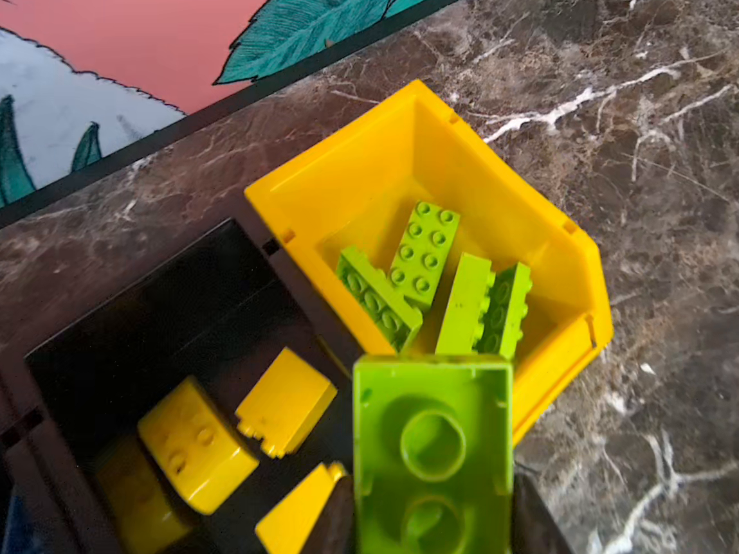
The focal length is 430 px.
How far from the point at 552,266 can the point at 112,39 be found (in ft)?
1.045

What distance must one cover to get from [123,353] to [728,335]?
36.8 cm

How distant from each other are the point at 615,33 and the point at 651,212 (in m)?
0.178

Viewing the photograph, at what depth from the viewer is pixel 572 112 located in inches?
13.08

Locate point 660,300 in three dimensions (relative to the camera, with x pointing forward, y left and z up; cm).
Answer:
(27.4, -20.1, -1.5)

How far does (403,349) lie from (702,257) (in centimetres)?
22.9

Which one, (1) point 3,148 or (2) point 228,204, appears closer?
(2) point 228,204

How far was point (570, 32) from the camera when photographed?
36.3 centimetres

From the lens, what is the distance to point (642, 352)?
0.263 m

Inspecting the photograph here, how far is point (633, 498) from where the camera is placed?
0.237 m

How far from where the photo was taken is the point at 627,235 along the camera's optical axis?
29.2 centimetres

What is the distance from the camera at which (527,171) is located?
31.7 centimetres

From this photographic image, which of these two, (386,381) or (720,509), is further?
(720,509)

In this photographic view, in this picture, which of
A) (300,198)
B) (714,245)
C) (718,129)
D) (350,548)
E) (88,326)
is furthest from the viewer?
(718,129)

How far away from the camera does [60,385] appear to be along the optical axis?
22.4 cm

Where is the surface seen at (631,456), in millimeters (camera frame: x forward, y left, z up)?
(244, -157, -100)

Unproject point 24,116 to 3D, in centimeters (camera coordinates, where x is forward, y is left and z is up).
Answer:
(32.1, 22.5, 10.2)

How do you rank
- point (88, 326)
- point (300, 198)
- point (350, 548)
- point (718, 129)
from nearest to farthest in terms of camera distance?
point (350, 548), point (88, 326), point (300, 198), point (718, 129)

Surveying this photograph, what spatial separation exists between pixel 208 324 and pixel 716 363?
325 mm

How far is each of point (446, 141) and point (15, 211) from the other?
321 mm

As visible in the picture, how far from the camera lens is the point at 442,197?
0.296 m

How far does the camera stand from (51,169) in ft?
1.176

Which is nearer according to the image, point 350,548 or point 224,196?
point 350,548
